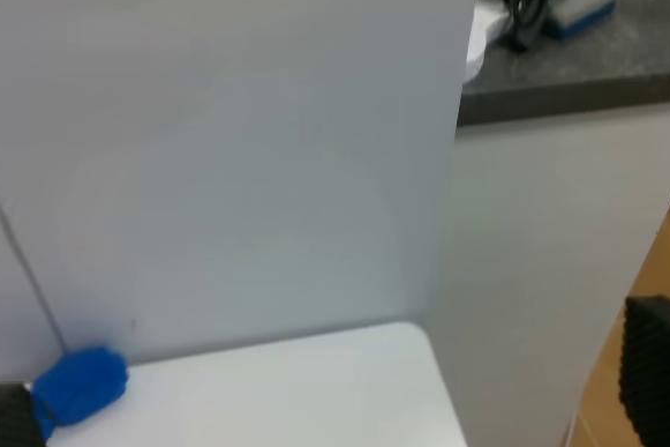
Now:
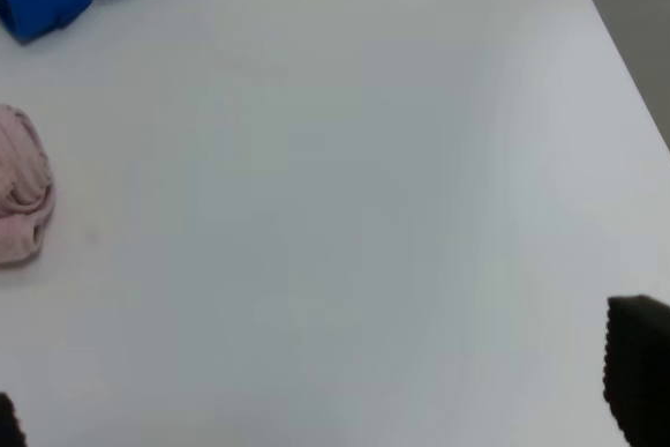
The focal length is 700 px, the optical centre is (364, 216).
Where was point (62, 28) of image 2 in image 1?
out of view
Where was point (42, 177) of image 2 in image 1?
out of view
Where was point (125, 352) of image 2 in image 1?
out of view
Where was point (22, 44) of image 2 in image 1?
out of view
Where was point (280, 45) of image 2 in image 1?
out of view
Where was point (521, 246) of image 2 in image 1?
out of view
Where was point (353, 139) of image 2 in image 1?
out of view
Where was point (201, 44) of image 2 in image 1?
out of view
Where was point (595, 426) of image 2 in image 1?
out of view
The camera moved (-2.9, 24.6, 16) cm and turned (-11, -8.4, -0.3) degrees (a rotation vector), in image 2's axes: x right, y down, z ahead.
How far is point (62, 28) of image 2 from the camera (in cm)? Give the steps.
In image 1: out of view, so can't triangulate
Estimated depth ≈ 51.7 cm
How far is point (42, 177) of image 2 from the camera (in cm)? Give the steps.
In image 1: out of view, so can't triangulate
Estimated depth ≈ 40.1 cm
